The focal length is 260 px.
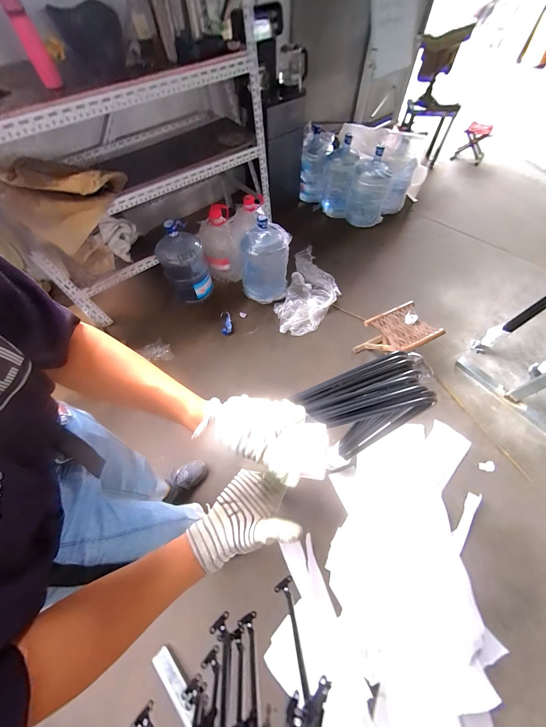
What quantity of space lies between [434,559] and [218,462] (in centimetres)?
94.6

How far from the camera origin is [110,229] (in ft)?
4.408

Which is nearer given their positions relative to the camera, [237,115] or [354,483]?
[354,483]

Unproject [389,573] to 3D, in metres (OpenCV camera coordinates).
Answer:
(0.444, 0.799, 0.979)

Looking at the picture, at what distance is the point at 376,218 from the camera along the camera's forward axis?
6.271ft

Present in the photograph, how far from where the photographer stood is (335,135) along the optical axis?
6.315ft

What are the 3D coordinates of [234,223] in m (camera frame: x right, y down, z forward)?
(-0.255, -0.937, 1.737)

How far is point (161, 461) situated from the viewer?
1.226 m

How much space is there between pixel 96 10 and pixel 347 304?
1779mm

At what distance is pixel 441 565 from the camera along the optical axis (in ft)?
3.172

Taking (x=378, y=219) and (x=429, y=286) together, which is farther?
(x=378, y=219)

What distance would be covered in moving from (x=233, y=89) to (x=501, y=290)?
2.011 m

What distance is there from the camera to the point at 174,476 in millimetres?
1106

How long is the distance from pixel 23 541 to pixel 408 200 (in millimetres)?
2797

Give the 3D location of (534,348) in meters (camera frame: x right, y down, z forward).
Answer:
(1.469, -0.084, 1.438)

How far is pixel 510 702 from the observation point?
811mm

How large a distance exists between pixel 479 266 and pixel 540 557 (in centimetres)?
159.6

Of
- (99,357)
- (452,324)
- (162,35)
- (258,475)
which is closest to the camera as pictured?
(99,357)

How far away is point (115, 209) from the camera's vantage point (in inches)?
49.15

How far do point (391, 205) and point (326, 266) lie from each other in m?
0.820

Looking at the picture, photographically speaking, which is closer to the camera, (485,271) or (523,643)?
(523,643)

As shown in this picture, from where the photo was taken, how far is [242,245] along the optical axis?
1484 millimetres

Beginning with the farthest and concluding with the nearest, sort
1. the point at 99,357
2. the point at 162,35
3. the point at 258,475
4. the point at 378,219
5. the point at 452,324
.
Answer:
the point at 378,219 > the point at 452,324 > the point at 162,35 > the point at 258,475 > the point at 99,357
